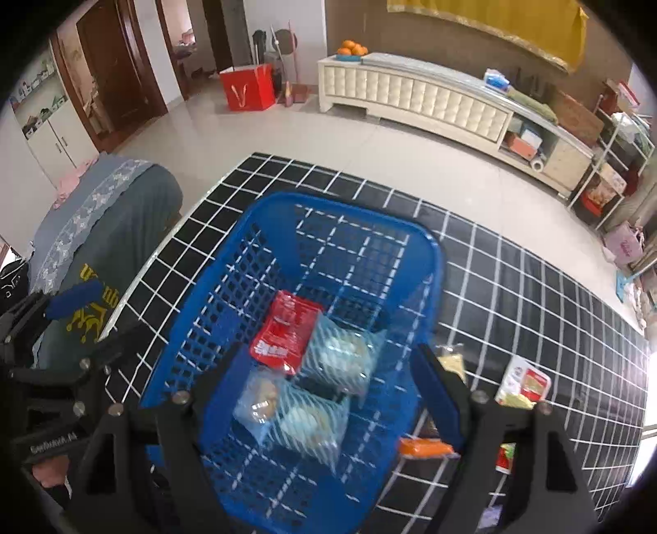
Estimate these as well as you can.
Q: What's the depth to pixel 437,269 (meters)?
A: 0.18 meters
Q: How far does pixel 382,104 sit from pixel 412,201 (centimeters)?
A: 122 centimeters
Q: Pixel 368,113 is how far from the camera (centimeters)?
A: 127 centimeters
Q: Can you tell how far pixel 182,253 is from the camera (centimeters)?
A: 35 centimeters
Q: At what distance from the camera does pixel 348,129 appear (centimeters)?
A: 127 centimeters
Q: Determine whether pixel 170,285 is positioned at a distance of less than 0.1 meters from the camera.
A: No
